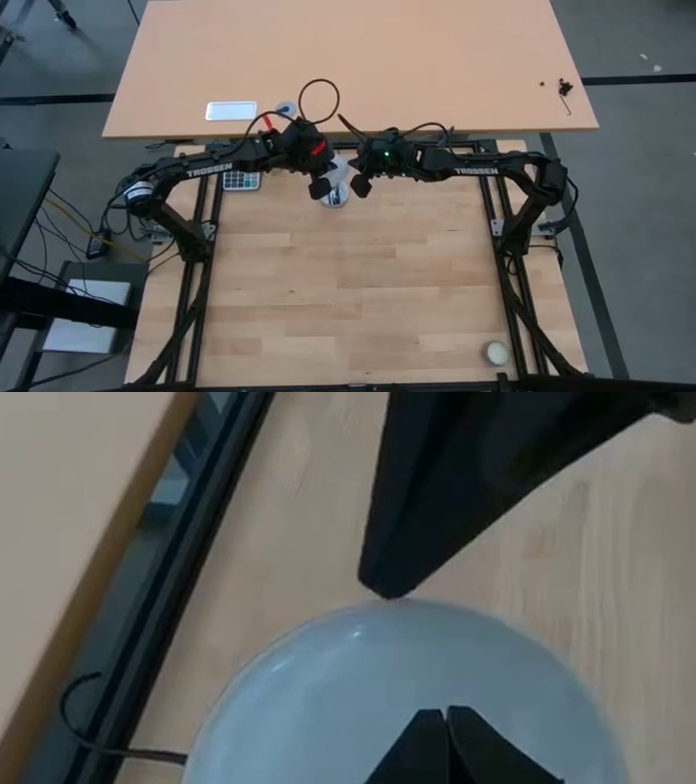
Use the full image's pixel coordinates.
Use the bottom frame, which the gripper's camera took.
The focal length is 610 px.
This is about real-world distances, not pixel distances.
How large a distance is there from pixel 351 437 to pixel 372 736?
0.902 ft

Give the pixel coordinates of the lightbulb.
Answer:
[387, 730]

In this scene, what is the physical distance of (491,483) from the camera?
0.13 m

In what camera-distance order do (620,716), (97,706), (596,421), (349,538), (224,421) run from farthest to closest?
1. (224,421)
2. (349,538)
3. (97,706)
4. (620,716)
5. (596,421)

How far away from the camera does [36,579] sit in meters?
0.38

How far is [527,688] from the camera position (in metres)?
0.14

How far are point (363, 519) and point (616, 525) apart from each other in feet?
0.46

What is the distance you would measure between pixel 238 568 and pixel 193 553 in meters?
0.03

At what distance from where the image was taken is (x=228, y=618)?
0.34 m

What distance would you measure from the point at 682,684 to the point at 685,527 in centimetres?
8.8

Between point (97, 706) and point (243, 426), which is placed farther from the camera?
point (243, 426)

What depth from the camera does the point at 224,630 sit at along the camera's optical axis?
0.34 m

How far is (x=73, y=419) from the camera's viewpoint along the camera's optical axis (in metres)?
0.44

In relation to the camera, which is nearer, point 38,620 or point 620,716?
point 620,716

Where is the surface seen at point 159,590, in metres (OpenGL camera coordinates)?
(-0.102, -0.002, -0.339)

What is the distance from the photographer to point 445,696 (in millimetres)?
141

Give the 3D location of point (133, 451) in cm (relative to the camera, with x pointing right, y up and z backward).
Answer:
(-14.0, 8.9, -41.4)

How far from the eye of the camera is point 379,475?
0.13 metres
